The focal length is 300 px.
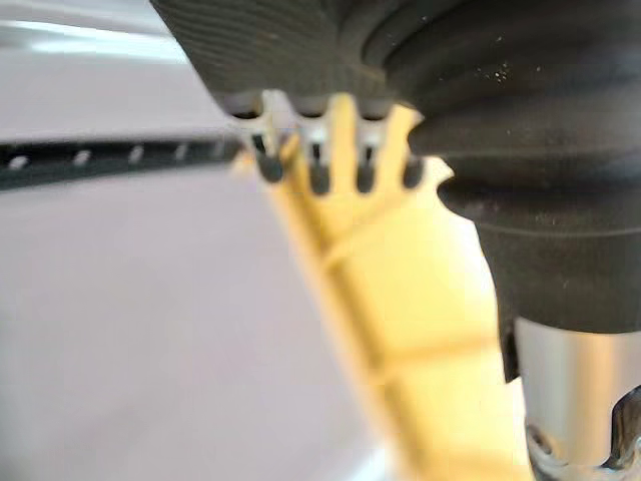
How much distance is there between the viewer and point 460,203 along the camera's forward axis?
77 millimetres

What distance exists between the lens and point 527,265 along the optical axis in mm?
77

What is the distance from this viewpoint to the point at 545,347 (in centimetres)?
9.0

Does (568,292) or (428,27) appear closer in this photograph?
(428,27)

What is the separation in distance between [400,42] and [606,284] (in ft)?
0.268

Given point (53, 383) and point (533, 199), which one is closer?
point (533, 199)

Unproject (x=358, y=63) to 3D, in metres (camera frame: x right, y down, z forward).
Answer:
(0.007, -0.046, 0.076)

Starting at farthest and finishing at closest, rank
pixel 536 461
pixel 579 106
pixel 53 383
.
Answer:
pixel 53 383 > pixel 536 461 > pixel 579 106

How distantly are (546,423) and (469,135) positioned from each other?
88mm

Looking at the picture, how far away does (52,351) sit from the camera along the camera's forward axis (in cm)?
46.2

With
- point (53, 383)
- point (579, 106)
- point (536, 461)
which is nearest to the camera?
point (579, 106)

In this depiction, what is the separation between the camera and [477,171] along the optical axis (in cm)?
7.2

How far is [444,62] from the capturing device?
0.061m

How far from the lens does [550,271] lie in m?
0.078

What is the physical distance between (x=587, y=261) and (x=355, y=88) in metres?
0.076

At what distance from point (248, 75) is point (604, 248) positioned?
108 mm

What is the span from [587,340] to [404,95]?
0.291ft

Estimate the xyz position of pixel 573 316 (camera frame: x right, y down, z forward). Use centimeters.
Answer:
(7.1, 2.0, 8.8)

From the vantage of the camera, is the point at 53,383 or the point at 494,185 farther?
the point at 53,383

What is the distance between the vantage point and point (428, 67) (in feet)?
0.211

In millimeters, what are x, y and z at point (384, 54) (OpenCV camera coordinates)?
(13, -46, 71)

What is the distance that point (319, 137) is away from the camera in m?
0.176

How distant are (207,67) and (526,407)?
0.479 feet
